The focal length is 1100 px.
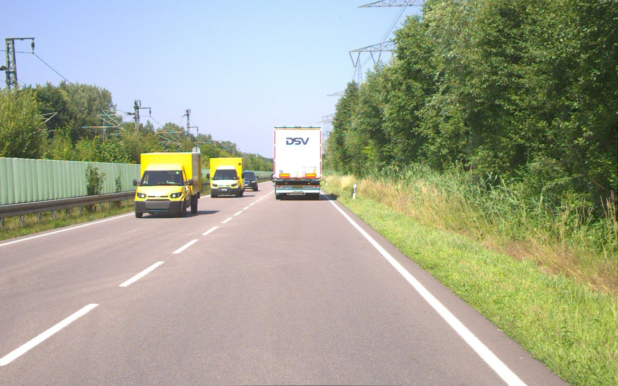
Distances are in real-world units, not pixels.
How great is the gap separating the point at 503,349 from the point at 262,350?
6.80 ft

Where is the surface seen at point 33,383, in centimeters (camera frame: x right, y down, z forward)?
(-198, 141, 802)

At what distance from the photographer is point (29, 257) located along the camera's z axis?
19.5 meters

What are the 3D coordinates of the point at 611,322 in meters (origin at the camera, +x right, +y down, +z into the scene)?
(2.94, 1.28, 10.66)

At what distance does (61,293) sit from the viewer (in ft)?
45.1

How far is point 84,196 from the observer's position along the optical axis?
37114mm

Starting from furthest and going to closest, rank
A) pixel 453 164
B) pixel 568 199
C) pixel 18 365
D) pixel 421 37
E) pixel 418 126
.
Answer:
pixel 418 126 → pixel 421 37 → pixel 453 164 → pixel 568 199 → pixel 18 365

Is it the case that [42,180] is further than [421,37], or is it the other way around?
[421,37]

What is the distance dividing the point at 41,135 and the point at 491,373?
3472 cm

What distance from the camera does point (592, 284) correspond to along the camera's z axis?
48.9ft

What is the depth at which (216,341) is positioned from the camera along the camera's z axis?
32.8 ft

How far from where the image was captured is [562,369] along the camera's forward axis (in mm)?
8367

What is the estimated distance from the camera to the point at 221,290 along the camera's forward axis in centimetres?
1407

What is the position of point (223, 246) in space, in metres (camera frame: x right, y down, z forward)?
(-1.69, 1.15, 22.24)

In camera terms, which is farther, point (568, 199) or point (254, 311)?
point (568, 199)

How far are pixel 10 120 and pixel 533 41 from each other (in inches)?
746

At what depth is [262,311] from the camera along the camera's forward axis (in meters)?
12.0

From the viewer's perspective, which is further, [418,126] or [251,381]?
[418,126]

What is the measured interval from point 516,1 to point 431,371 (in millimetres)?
23041

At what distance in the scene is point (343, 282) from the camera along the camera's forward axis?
15.2 m

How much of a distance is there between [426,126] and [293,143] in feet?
27.2

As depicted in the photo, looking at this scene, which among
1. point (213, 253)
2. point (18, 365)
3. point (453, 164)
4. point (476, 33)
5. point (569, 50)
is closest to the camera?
point (18, 365)

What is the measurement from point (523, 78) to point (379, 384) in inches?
907
